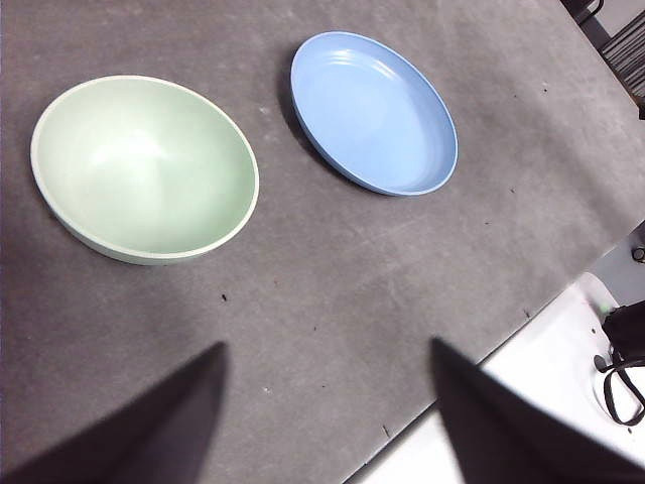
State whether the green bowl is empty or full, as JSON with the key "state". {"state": "empty"}
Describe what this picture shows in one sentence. A pale green bowl and a light blue plate sit on a dark, grayish-brown surface, with blurry gripper fingers at the bottom and a white surface with a black cable on the right.
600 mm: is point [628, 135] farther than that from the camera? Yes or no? Yes.
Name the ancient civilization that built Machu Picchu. Machu Picchu was built by the Inca.
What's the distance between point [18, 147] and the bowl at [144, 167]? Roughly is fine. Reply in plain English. About 80 mm.
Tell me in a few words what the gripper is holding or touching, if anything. Nothing
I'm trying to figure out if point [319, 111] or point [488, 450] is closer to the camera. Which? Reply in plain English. Point [488, 450] is nearer the lens.
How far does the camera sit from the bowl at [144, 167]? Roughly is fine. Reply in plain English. That's 337 mm.
